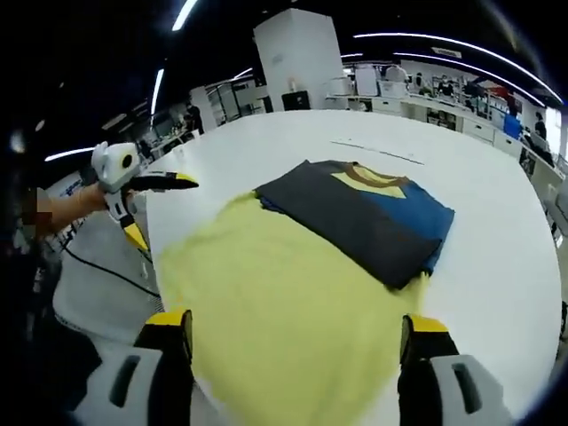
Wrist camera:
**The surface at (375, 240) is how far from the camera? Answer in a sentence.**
The camera sees the surface at (375, 240) at a depth of 22.4 cm.

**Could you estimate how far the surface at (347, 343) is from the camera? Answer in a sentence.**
The z-distance from the camera to the surface at (347, 343) is 14.6 cm.

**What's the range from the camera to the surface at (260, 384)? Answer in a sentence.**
The distance from the camera to the surface at (260, 384) is 12.7 cm.

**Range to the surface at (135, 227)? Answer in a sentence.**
The surface at (135, 227) is at a depth of 18.8 cm.

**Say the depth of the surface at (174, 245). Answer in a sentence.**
From where the picture was taken, the surface at (174, 245) is about 30.3 cm away.

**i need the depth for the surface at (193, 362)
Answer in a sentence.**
The surface at (193, 362) sits 14.6 cm from the camera.

